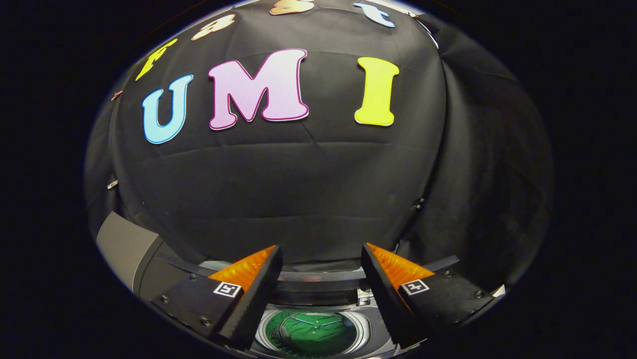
From this vantage point, how far off is point (275, 181)? (in centimeters) 59.9 cm
Quick one: depth of point (238, 274)? (in centimeters) 8.7 cm
Along the viewing direction, how far away is point (194, 136)? (in centimeters) 44.4 cm
Depth of point (412, 117) from the viewer? (in centimeters) 52.3 cm
For this image, determine the depth of point (455, 188). (in centimeters) 55.9 cm
